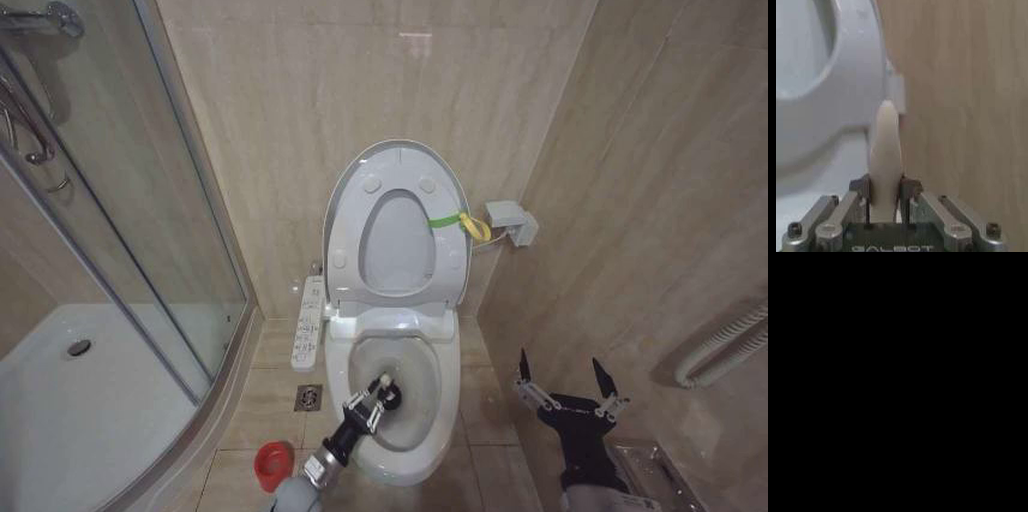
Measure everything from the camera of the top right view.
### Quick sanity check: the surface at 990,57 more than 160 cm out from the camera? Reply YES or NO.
NO.

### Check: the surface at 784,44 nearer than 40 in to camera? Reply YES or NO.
YES.

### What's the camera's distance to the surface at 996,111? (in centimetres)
Its depth is about 70.4 cm.

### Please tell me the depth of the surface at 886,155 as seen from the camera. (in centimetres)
Estimated at 20.6 cm.

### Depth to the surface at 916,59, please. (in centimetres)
It's about 86.2 cm away.

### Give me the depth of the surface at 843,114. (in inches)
Maybe 17.8 in.

